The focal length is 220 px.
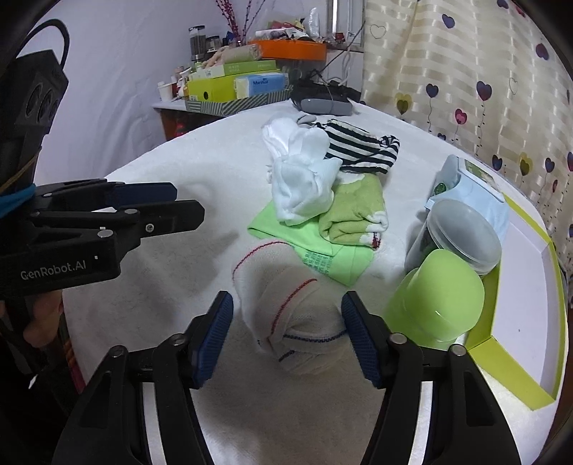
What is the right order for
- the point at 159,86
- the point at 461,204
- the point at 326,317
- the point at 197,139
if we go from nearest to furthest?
1. the point at 326,317
2. the point at 461,204
3. the point at 197,139
4. the point at 159,86

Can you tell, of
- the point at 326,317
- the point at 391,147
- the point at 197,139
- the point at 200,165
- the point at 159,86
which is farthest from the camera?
the point at 159,86

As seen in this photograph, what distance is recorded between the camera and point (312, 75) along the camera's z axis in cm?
40.4

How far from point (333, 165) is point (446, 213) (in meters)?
0.096

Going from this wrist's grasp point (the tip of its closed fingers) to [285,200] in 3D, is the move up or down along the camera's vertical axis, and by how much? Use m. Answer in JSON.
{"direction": "up", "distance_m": 0.067}

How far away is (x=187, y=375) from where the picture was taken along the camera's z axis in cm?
5.9

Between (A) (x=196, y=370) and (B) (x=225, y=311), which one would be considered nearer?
(A) (x=196, y=370)

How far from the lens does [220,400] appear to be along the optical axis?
0.338 feet

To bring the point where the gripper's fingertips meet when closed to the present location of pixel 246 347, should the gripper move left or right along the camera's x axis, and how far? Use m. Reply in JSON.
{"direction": "left", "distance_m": 0.026}

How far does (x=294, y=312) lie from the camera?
3.98 inches

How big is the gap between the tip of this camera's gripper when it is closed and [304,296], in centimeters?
2.5

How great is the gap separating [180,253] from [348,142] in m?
0.185

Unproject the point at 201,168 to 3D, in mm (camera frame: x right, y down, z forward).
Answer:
(-115, -98, 275)

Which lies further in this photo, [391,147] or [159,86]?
[159,86]

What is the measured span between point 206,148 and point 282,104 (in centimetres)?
30.9

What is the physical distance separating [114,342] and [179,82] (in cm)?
106.6

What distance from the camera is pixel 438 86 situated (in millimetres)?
413

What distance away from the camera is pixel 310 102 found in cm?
41.6

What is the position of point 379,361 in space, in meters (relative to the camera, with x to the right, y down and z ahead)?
(0.034, 0.044, 0.066)

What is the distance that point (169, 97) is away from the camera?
773 millimetres

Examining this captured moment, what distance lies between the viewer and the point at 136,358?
6.2 centimetres

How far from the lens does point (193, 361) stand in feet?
0.212

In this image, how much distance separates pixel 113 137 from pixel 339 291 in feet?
3.945

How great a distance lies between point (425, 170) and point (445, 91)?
439mm

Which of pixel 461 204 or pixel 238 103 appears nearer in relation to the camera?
pixel 461 204

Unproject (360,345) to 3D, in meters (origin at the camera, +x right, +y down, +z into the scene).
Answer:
(0.033, 0.046, 0.085)

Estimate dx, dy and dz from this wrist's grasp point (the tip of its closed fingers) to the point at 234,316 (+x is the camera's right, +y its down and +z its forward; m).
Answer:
(-0.036, 0.016, 0.013)
